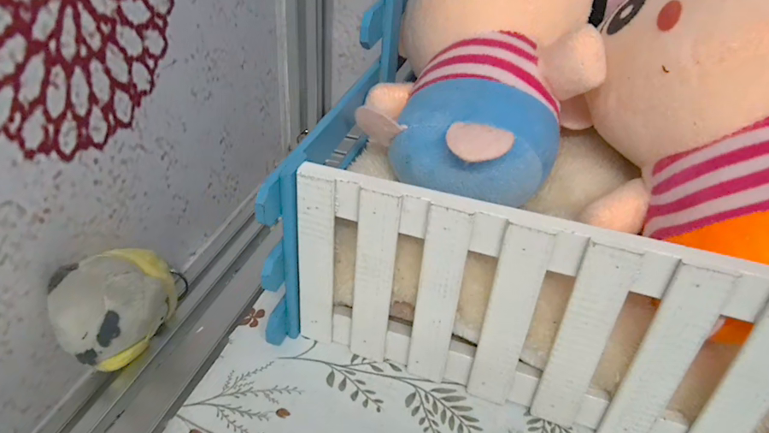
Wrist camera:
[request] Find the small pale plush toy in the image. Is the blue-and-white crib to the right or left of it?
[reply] Right.
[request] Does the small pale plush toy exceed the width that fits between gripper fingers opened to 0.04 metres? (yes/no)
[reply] Yes.
